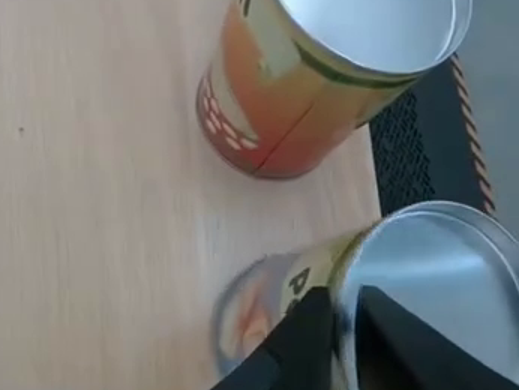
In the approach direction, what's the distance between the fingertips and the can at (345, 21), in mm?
About 43 mm.

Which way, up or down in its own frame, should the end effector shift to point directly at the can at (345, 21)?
Up.

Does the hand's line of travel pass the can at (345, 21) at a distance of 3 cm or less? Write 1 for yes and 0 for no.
0

